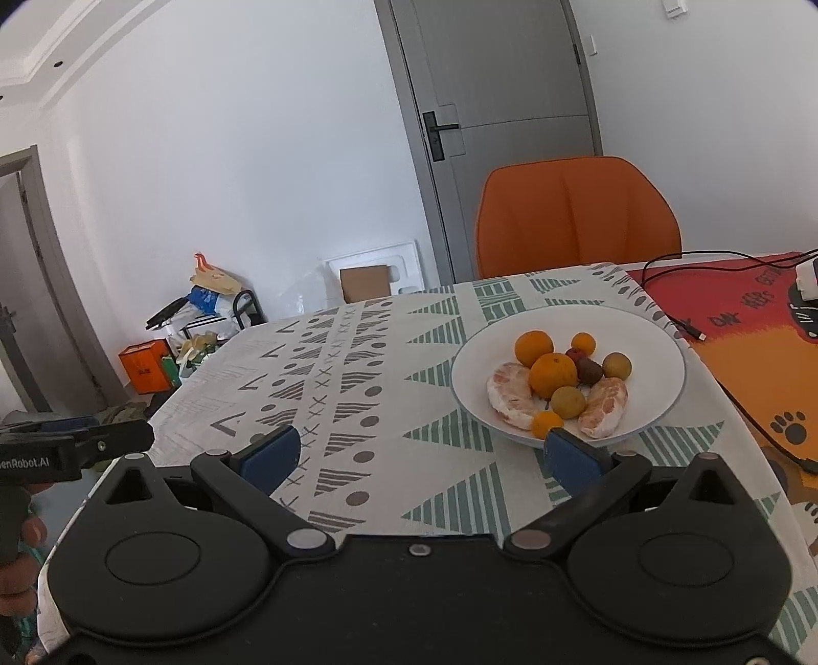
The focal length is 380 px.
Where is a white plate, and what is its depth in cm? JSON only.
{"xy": [657, 379], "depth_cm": 27.2}
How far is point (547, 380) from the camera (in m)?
0.301
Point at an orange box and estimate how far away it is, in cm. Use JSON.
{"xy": [140, 358], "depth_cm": 203.0}
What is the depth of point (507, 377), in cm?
33.0
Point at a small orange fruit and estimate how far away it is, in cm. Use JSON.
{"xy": [532, 345], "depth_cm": 34.7}
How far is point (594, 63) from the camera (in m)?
1.202
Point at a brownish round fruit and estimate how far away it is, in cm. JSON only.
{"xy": [566, 402], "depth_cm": 28.3}
